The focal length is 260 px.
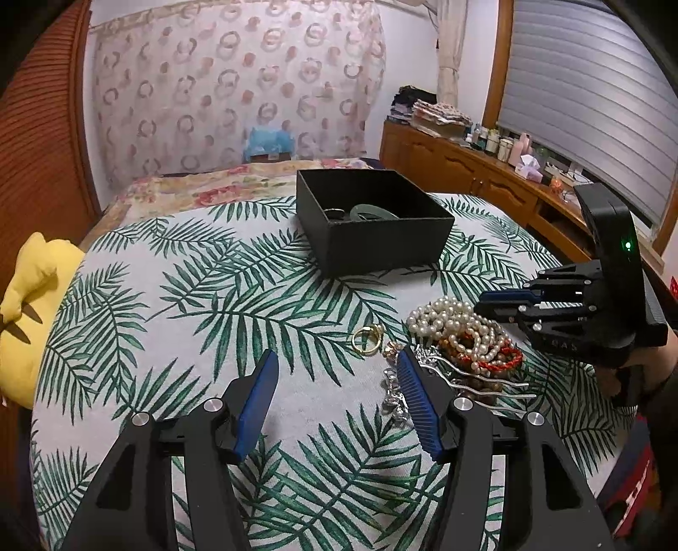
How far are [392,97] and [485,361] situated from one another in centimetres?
238.0

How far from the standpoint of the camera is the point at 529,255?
1.041 feet

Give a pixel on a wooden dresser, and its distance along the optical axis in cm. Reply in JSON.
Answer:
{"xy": [487, 182], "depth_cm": 119.0}

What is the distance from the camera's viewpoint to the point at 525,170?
0.996 metres

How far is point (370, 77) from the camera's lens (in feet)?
5.180

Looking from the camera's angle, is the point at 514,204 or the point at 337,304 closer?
the point at 337,304

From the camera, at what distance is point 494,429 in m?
0.064

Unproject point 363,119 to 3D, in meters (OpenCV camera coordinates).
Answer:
(0.206, -1.407, 1.832)

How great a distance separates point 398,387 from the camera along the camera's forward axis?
0.159 meters

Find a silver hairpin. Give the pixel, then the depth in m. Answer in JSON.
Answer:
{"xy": [467, 388], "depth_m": 0.149}

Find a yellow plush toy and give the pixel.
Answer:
[26,297]

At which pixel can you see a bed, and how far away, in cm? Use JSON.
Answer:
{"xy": [204, 191], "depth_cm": 102.0}

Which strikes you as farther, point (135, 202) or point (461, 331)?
point (135, 202)

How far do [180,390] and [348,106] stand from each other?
2204mm

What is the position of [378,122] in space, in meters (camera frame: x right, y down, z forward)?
(0.345, -1.450, 1.923)

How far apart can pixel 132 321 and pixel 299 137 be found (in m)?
2.058

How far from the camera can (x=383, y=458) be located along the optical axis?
0.126 meters

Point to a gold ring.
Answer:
(367, 339)

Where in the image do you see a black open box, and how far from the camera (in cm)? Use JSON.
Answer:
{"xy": [373, 221], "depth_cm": 19.9}

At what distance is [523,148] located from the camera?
1062mm

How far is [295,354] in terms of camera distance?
0.565 feet

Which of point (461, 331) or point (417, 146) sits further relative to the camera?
point (417, 146)

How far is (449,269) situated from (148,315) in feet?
0.965
